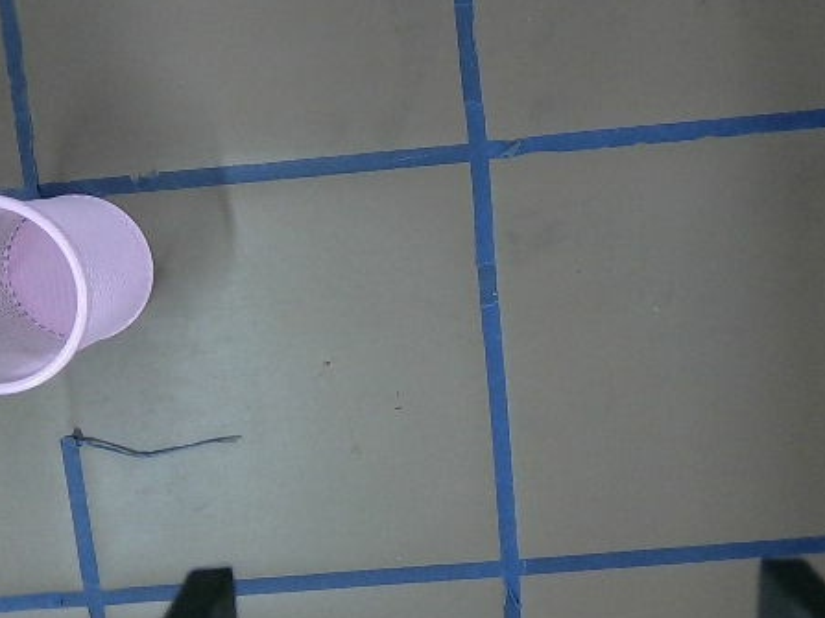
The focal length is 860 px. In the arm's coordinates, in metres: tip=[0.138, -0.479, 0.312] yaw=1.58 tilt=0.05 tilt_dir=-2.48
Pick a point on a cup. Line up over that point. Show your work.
Cup: at (11, 294)
Where the gripper would land: (468, 334)
Error right in the image ≈ -0.248 m
Error up in the image ≈ 0.030 m
Image right, in the arm's axes = (cos(yaw), sin(yaw)) = (cos(1.58), sin(1.58)) = (-0.009, 1.000)
Image up, in the arm's axes = (-sin(yaw), cos(yaw)) = (-1.000, -0.009)
Move = error right × image right + error up × image up = -0.248 × (-0.009, 1.000) + 0.030 × (-1.000, -0.009) = (-0.028, -0.248) m
Goal = tip + move = (0.138, -0.479) + (-0.028, -0.248) = (0.110, -0.727) m
Length of the move = √((-0.028)² + (-0.248)²) = 0.250 m
Lined up to begin with (within 0.02 m)? 0.250 ≥ 0.02, so no
